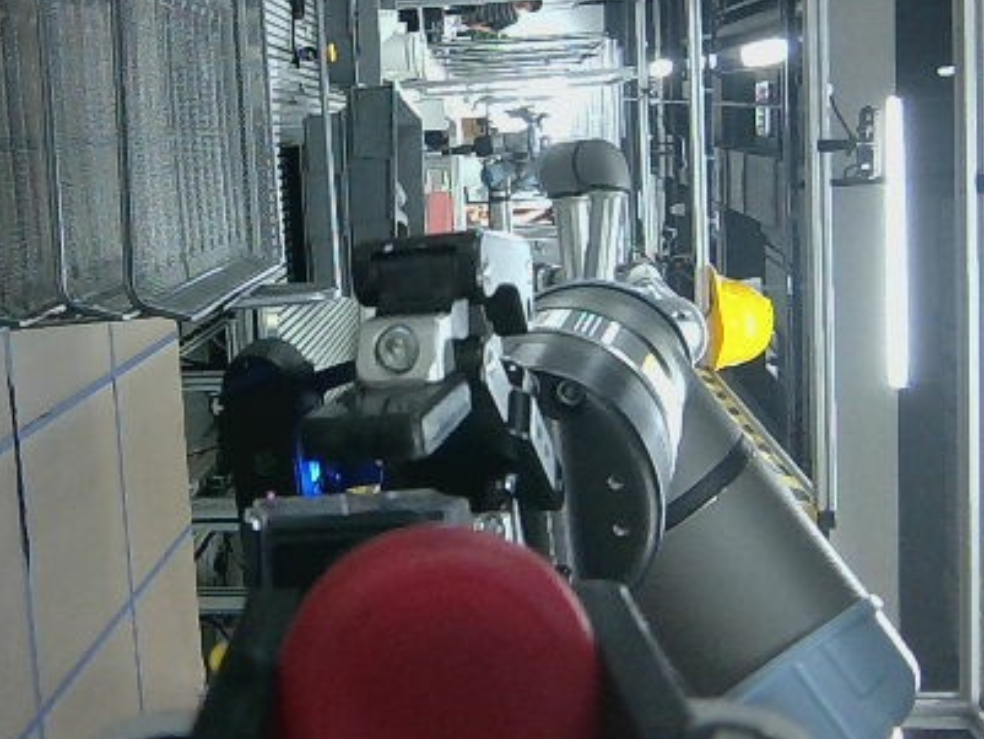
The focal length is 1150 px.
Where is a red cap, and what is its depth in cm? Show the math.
Location: (438, 698)
Opposite edges: (280, 676), (599, 676)
Size in the image = 599 − 280 = 319 px
True size ≈ 3.2 cm
Distance from the camera = focal length × true size ÷ size in the image = 1150 × 3.2 ÷ 319 = 11.5 cm
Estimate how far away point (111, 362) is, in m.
1.117
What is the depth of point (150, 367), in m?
1.208
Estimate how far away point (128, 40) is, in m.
0.783
